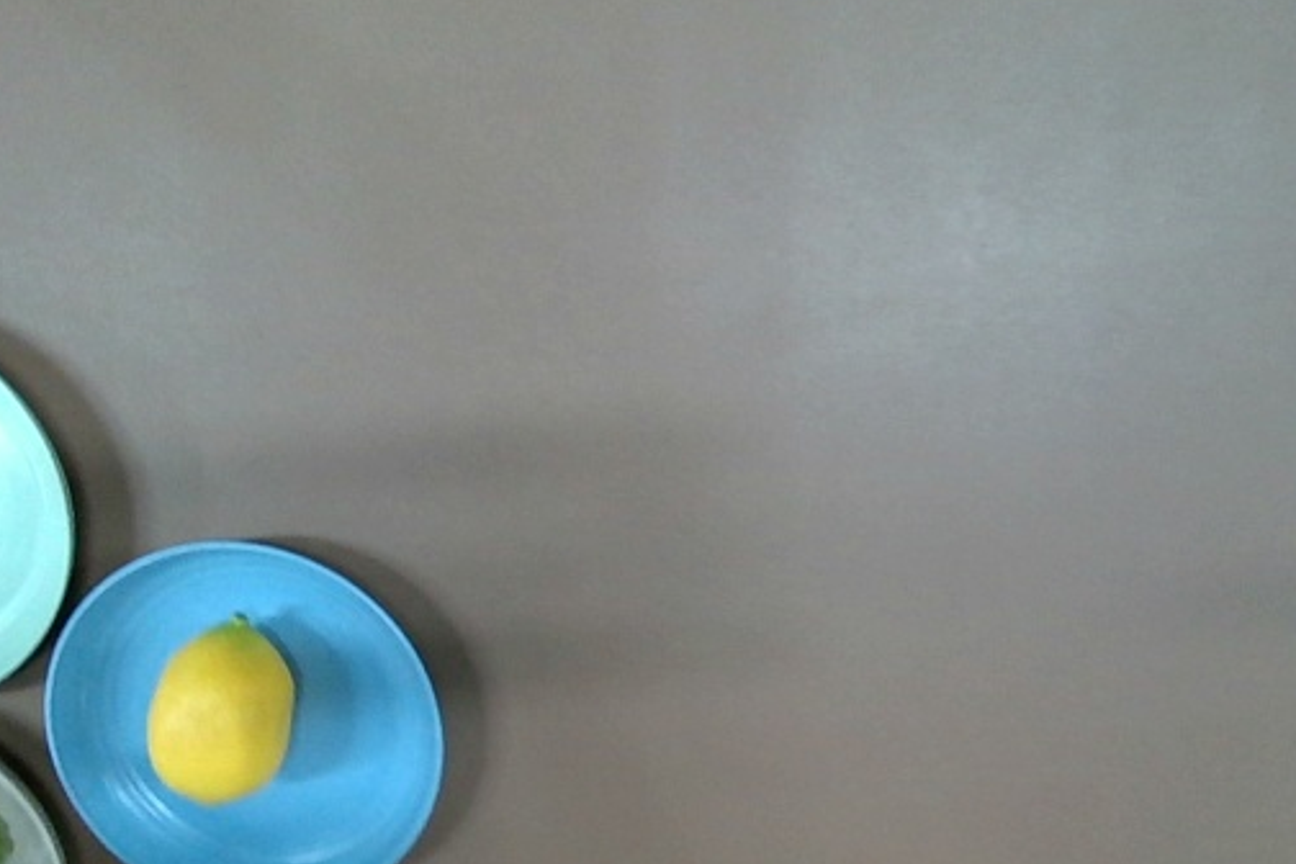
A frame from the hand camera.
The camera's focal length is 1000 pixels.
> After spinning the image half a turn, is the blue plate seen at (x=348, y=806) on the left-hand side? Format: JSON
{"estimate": "no"}
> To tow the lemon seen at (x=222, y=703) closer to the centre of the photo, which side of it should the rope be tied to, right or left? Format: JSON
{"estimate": "right"}
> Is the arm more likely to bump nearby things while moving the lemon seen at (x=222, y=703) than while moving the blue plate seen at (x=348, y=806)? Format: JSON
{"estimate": "no"}
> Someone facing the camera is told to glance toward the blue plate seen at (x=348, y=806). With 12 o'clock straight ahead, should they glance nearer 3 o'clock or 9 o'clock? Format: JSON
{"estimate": "3 o'clock"}
